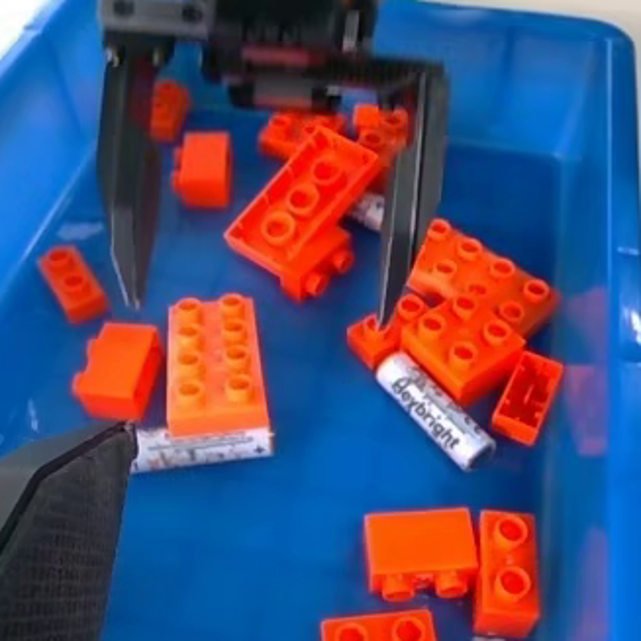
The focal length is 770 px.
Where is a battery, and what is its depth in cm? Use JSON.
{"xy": [398, 375], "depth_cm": 24.6}
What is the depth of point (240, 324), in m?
0.25
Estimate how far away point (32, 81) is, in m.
0.28
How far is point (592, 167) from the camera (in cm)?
27.1
